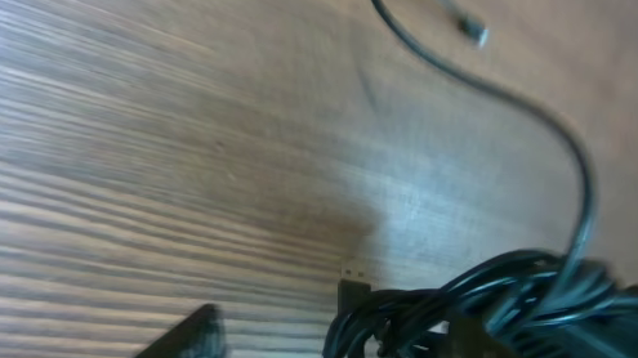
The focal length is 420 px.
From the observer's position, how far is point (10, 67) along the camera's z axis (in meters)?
0.17

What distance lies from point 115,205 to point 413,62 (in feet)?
0.60

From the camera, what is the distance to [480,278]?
0.15 meters

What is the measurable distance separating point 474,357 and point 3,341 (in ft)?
0.65

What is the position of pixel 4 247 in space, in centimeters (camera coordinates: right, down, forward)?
(-13.0, 2.9, 17.7)

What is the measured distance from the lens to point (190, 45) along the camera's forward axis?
199mm

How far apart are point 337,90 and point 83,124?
0.12 metres

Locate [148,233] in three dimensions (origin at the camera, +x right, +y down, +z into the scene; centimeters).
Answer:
(-8.0, 2.6, 20.1)

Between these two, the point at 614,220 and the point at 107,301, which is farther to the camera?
the point at 614,220

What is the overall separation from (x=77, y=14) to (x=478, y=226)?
0.27 meters

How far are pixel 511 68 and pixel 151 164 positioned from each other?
0.24m

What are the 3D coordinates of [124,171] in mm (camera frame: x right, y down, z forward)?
(-88, -3, 193)

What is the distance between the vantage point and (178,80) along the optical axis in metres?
0.20

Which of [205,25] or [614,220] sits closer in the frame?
[205,25]

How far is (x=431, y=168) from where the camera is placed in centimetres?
27.0

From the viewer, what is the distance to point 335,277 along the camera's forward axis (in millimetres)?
249

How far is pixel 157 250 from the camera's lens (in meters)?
0.20

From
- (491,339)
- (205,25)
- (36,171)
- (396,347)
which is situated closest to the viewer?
(491,339)

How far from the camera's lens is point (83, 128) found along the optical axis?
184mm

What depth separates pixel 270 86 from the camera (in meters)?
0.22

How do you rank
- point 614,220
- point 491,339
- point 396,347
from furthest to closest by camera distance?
point 614,220, point 396,347, point 491,339

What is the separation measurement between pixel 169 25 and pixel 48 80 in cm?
5.5
